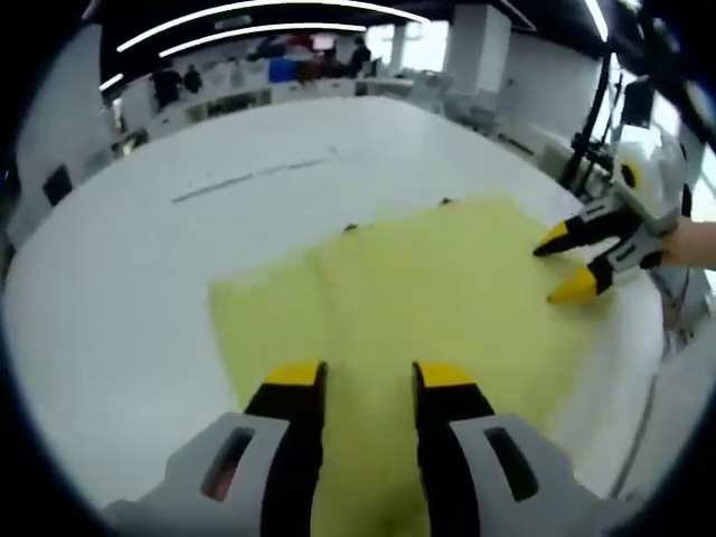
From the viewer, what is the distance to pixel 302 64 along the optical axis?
151.6cm

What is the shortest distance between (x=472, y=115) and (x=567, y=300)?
3.41 metres

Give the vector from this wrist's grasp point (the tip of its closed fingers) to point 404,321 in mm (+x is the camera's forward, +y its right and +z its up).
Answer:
(23, 26, 13)

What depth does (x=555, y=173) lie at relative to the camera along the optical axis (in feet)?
4.52

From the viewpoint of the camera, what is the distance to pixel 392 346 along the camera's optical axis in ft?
0.44

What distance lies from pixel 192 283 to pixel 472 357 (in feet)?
0.71

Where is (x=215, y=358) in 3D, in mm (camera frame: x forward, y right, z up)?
(121, -98, -62)

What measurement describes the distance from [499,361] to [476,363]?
0.74 inches

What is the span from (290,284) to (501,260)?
7.24 inches

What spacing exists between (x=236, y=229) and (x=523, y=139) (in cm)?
488.6

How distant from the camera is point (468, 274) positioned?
0.18 meters

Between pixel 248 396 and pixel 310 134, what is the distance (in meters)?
0.44

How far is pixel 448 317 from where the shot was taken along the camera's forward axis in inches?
5.99

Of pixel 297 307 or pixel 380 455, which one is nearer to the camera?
pixel 380 455

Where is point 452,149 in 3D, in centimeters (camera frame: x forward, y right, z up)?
(41.9, 17.1, 22.7)

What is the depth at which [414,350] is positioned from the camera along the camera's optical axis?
0.441ft

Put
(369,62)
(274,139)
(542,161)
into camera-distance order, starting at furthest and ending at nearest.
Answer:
(369,62) > (542,161) > (274,139)

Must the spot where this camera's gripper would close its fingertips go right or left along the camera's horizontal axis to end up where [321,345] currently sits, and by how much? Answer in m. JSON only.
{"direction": "left", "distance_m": 0.024}

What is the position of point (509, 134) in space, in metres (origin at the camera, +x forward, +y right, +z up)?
(3.511, 2.751, 2.465)

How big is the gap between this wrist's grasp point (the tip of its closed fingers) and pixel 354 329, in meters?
0.02

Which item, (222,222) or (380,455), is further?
(222,222)

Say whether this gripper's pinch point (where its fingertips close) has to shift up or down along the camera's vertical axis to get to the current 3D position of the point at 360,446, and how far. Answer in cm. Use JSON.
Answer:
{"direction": "down", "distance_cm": 4.3}

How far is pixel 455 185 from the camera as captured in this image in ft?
0.99

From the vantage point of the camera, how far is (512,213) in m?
0.26

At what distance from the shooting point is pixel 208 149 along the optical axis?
14.41 inches

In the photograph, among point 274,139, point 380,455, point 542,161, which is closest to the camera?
point 380,455

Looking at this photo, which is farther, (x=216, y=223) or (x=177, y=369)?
(x=216, y=223)
